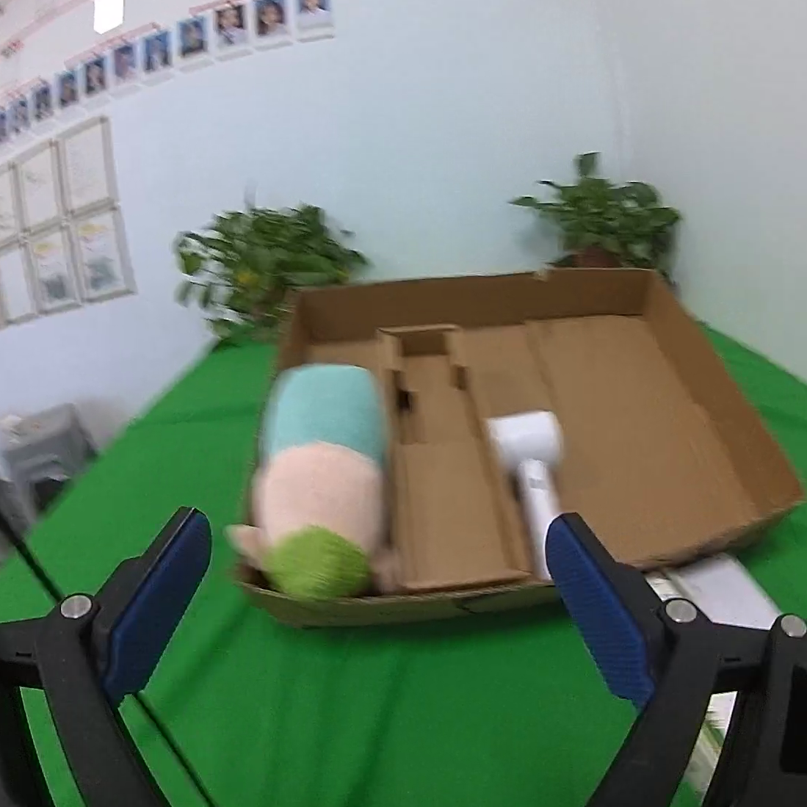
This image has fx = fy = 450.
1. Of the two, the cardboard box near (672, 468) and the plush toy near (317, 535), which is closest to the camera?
The plush toy is in front.
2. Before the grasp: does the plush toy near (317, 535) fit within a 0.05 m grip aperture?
no
